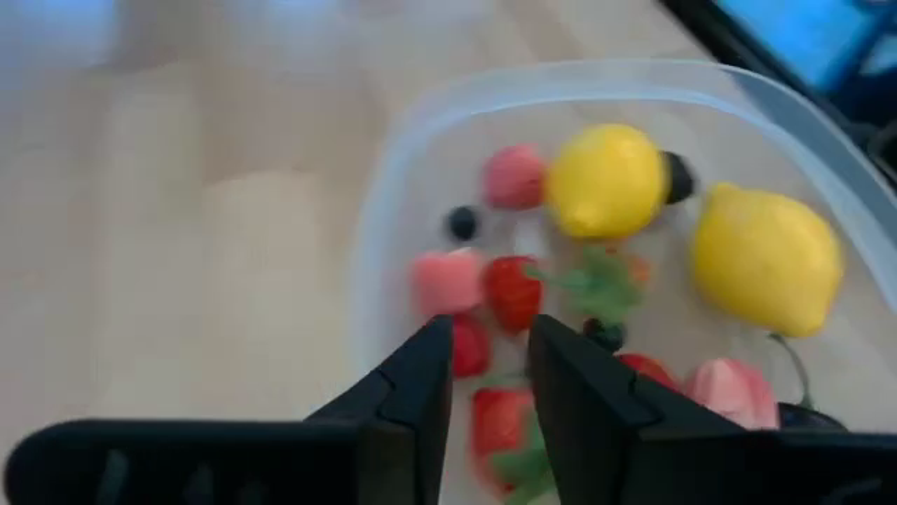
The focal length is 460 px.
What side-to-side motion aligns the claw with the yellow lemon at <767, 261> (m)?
It comes to 0.094 meters to the right.
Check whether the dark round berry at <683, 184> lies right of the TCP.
Yes
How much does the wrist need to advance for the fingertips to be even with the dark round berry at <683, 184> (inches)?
Roughly 3.7 inches ahead of the tips.
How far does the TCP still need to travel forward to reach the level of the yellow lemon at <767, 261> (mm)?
43 millimeters in the pointing direction.
